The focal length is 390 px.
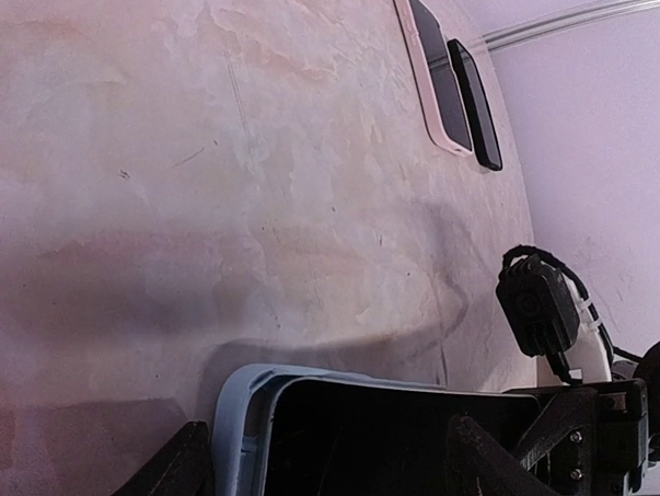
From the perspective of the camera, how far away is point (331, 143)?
16.9 centimetres

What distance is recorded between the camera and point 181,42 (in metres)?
0.111

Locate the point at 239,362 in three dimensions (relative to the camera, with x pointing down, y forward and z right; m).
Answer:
(0.035, 0.113, -0.028)

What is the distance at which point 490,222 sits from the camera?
37.4 centimetres

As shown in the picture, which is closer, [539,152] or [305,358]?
[305,358]

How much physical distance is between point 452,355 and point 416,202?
0.104 metres

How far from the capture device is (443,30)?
39.0 centimetres

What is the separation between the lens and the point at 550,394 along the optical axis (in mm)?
177

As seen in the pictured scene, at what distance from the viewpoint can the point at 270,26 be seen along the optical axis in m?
0.149

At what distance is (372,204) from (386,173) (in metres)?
0.027

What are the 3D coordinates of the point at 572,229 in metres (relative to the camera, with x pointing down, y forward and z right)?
(-0.035, 0.629, 0.457)

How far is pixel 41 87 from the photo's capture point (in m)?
0.074

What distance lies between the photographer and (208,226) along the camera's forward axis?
112 mm

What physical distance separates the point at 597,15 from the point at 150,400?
35.67 inches

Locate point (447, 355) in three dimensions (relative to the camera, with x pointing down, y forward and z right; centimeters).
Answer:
(6.9, 23.6, 7.6)

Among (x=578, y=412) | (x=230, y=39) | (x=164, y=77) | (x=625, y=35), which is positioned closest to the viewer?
(x=164, y=77)

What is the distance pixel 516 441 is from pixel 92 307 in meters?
0.182

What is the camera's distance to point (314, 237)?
5.92 inches

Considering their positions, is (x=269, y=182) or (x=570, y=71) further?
(x=570, y=71)

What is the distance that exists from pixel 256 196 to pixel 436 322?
14.7 cm

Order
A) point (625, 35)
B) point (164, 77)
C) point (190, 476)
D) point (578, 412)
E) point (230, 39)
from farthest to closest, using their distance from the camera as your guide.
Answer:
point (625, 35), point (578, 412), point (230, 39), point (164, 77), point (190, 476)

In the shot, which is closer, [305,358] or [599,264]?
[305,358]

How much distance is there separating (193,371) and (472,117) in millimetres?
368
